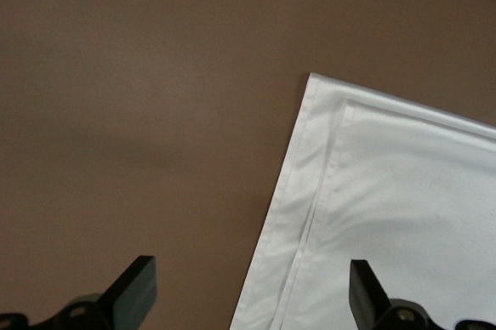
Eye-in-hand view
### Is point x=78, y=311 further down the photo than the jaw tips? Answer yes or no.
Yes.

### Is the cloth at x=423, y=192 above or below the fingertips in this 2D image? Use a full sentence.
The cloth at x=423, y=192 appears above the fingertips in the 2D image.

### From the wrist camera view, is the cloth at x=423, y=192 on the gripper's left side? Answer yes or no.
No.

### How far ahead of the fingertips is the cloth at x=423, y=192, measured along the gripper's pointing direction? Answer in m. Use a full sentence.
For the fingertips to be even with the cloth at x=423, y=192, the arm must advance 0.196 metres.

